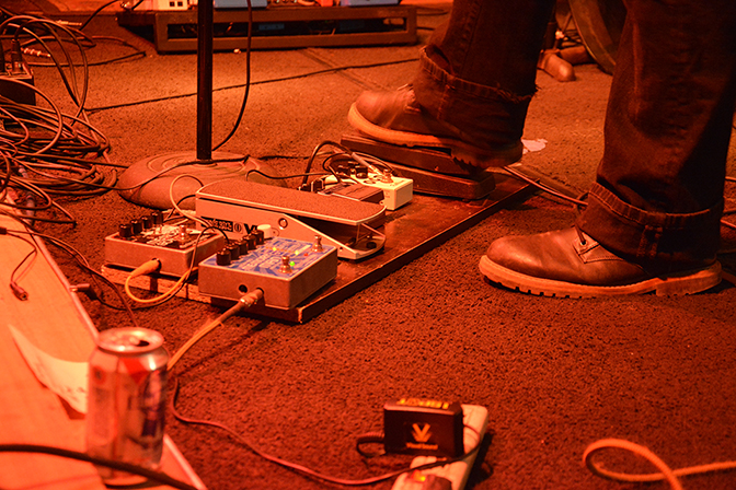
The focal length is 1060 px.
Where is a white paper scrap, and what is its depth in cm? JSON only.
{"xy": [56, 372], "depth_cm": 96.3}
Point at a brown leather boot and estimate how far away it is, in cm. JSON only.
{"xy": [583, 269], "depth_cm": 130.7}
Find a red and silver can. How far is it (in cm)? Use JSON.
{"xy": [127, 399], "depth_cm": 84.2}
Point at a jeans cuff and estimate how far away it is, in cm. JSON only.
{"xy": [652, 232], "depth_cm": 127.9}
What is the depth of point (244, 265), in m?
1.193
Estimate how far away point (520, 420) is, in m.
1.045
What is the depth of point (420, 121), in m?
1.611
